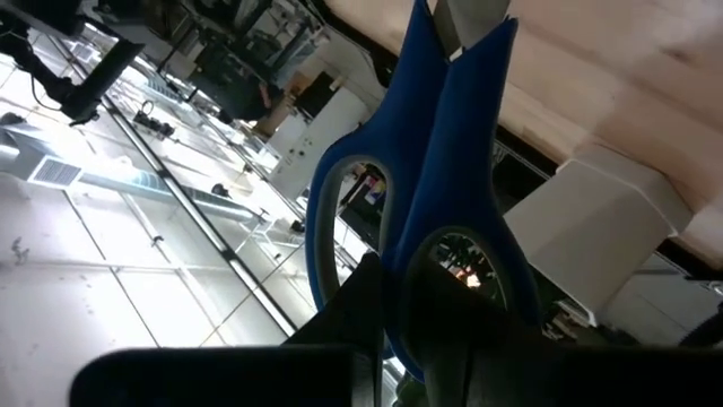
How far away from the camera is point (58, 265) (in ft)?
9.45

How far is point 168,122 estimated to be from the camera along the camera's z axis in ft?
15.61

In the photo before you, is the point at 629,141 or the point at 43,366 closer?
the point at 629,141

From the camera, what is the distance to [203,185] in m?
4.53

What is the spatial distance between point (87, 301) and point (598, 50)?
11.690ft

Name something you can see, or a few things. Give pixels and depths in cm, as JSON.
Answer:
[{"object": "scissors", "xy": [453, 170], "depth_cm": 8.6}]

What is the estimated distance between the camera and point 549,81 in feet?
1.10

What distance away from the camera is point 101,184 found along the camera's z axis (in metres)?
3.62

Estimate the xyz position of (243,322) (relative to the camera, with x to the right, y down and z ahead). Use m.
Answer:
(-1.201, 1.145, 3.607)

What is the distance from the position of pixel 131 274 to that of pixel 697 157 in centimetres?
388.3

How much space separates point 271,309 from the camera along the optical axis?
345.4cm

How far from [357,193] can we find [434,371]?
343.2 cm

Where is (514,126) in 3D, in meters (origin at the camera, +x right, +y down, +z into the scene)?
(0.196, -0.106, 0.477)

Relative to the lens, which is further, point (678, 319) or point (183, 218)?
point (183, 218)

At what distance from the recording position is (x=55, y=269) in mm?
2832

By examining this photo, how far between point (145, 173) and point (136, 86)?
146.2 centimetres

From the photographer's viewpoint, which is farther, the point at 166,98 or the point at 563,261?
the point at 166,98

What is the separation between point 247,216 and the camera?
4.68 m
